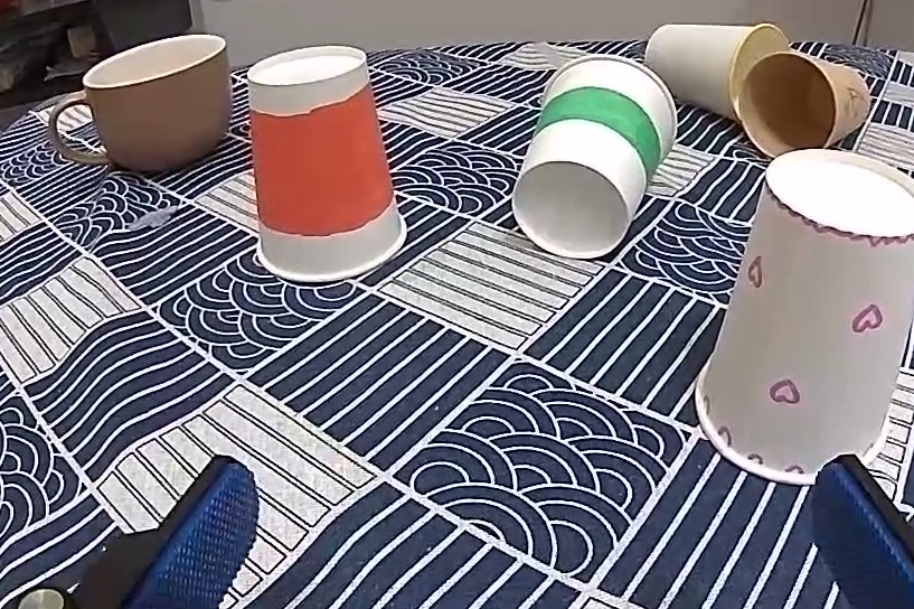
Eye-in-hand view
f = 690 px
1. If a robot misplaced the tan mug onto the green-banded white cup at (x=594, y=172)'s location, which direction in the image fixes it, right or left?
left
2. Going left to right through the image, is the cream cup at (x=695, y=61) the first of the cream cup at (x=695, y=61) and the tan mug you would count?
no
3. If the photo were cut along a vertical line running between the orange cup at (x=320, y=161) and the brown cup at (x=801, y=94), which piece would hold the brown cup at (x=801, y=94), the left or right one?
right
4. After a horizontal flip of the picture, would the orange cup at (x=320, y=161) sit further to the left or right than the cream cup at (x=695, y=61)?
right
